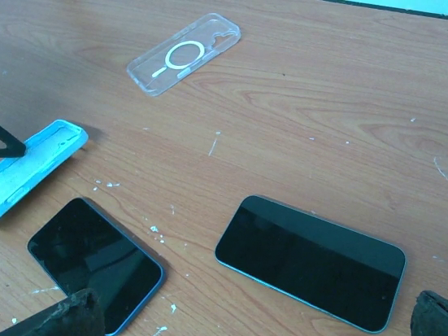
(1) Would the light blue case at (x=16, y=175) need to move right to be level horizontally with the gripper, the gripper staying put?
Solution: Yes.
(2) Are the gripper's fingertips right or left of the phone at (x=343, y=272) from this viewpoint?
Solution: Left.
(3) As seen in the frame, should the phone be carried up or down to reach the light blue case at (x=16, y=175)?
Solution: Up.
